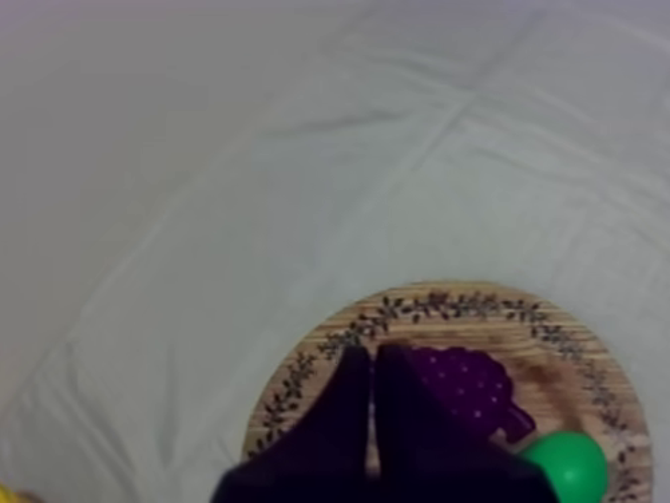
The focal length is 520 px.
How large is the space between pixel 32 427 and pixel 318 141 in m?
0.444

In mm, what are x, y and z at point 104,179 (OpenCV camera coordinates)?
(-232, -72, 482)

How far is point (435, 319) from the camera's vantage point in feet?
1.365

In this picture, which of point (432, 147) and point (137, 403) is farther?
point (432, 147)

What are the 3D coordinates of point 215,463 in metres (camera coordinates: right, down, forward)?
(-0.104, 0.182, 0.412)

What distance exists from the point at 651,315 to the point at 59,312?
0.583 m

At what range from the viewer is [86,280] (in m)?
0.515

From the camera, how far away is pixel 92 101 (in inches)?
17.01

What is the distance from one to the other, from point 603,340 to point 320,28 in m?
0.473

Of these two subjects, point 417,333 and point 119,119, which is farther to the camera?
point 119,119

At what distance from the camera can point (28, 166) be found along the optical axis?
41.1 cm

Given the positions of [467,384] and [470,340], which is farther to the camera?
[470,340]

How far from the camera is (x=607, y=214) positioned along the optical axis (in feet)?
1.409

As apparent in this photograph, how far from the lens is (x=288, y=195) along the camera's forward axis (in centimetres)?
52.2

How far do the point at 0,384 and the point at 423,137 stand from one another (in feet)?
1.757

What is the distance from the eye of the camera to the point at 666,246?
40.0cm

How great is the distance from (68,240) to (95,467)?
228mm

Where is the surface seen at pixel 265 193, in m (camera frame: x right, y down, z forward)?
(-0.072, -0.060, 0.531)

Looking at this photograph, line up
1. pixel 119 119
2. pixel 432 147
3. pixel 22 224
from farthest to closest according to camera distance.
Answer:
pixel 432 147 > pixel 119 119 > pixel 22 224

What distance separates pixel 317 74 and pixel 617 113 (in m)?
0.350

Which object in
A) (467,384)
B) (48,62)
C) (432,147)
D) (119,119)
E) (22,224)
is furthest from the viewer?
(432,147)

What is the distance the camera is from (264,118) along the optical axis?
0.584 meters

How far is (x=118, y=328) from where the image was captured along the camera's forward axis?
49.8 centimetres
